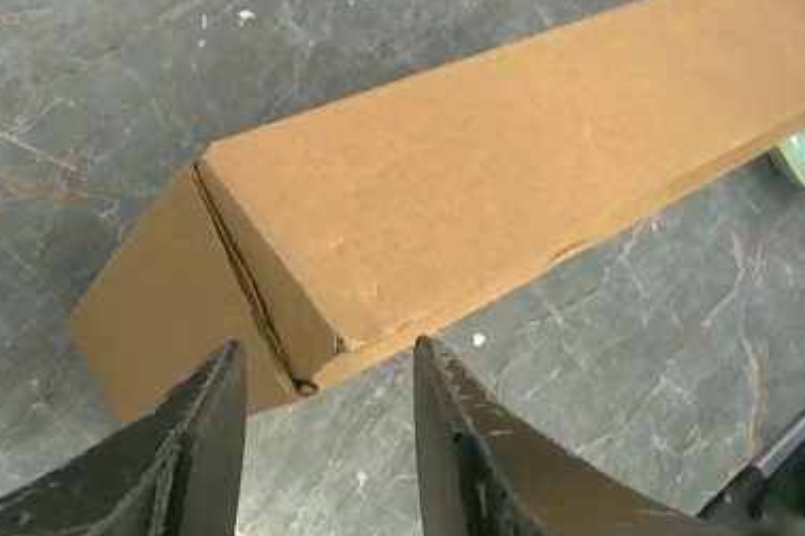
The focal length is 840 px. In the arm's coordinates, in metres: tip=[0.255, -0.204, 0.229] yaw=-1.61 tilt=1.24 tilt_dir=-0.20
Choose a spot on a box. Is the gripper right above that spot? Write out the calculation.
Box: at (333, 230)
Going straight down, the gripper lands at: (105, 457)
Gap right in the image ≈ 0.014 m
Gap up in the image ≈ 0.036 m
Image right, in the arm's axes = (cos(yaw), sin(yaw)) = (cos(-1.61), sin(-1.61)) = (-0.039, -0.999)
Image up, in the arm's axes = (-sin(yaw), cos(yaw)) = (0.999, -0.039)
Move = gap right * image right + gap up * image up = 0.014 * (-0.039, -0.999) + 0.036 * (0.999, -0.039) = (0.035, -0.015) m
New position = tip + move = (0.255, -0.204) + (0.035, -0.015) = (0.290, -0.219) m
Length of the move = sqrt(0.035^2 + (-0.015)^2) = 0.038 m
Lined up (within 0.02 m)? 0.038 >= 0.02, so no
